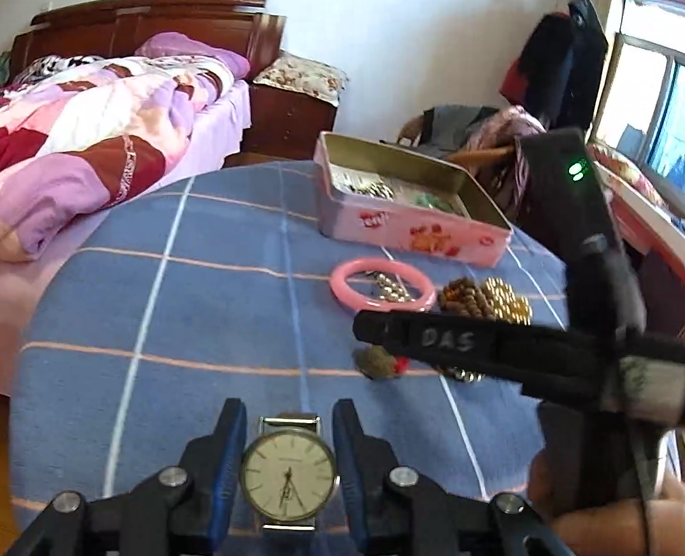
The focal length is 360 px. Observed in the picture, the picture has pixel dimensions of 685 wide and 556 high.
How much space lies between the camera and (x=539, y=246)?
449 millimetres

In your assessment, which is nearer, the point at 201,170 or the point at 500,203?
the point at 201,170

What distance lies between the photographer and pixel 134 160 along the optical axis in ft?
1.747

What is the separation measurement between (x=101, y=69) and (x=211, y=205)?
1452 mm

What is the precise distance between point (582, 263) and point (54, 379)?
230 mm

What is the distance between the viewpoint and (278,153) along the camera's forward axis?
6.942 feet

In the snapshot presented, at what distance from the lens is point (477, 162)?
114.5 centimetres

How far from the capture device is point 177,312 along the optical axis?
0.640 feet

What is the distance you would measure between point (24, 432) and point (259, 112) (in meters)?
2.149

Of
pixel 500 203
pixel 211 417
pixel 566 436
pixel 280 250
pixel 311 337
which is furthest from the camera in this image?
pixel 500 203

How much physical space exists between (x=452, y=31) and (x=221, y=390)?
2724 millimetres

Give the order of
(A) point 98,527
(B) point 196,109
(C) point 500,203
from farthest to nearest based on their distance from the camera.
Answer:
(C) point 500,203
(B) point 196,109
(A) point 98,527

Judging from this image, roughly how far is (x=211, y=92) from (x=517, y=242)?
1272 mm

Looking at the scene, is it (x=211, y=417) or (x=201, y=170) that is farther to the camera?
(x=201, y=170)

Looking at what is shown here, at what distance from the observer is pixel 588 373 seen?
0.278ft

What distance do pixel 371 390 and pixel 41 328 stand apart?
196 mm

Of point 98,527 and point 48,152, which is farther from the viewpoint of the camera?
point 48,152

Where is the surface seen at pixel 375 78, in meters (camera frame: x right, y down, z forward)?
(0.271, -1.379, 2.197)

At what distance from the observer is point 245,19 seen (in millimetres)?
1738

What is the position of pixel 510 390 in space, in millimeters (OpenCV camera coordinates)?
(122, 75, 228)

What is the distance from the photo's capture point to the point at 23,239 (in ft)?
1.145

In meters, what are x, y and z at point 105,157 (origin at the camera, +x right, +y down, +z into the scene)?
(-0.381, -0.216, 0.479)

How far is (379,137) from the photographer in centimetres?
245.6
